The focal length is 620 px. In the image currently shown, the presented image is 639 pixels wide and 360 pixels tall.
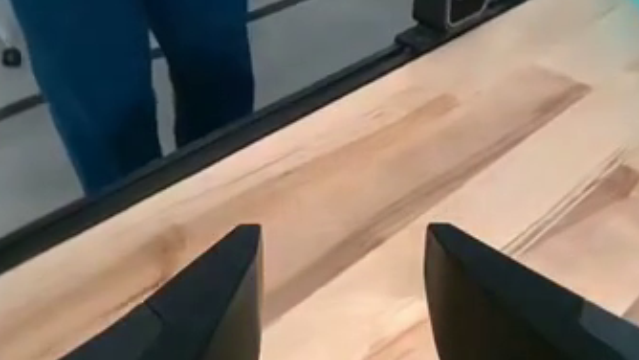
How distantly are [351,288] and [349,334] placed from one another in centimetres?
2.2

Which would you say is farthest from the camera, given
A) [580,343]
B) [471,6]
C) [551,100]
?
[471,6]

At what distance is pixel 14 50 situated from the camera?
6.917ft

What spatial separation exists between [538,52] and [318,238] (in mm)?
220

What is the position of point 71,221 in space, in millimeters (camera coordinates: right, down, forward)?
(-115, 19, 284)

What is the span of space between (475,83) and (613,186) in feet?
0.345

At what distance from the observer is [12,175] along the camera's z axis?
1.606 m

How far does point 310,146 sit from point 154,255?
103 millimetres

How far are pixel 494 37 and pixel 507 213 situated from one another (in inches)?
6.88

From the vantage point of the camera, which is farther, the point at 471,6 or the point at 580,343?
the point at 471,6

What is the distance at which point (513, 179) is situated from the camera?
1.013ft

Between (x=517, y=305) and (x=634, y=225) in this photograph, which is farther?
(x=634, y=225)

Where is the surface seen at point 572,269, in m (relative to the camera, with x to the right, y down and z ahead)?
(0.106, 0.037, 0.266)

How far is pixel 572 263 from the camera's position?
267mm

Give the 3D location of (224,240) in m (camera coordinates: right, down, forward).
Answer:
(-0.015, 0.009, 0.096)

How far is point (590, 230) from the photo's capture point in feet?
0.925

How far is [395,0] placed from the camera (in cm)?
253.6

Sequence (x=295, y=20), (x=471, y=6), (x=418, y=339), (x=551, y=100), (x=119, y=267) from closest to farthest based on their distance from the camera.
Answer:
(x=418, y=339), (x=119, y=267), (x=551, y=100), (x=471, y=6), (x=295, y=20)

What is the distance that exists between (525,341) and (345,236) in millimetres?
207

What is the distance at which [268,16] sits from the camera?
95.84 inches

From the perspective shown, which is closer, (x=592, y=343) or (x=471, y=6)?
(x=592, y=343)

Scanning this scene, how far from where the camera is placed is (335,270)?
264mm

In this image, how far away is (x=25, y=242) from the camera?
27.3 centimetres
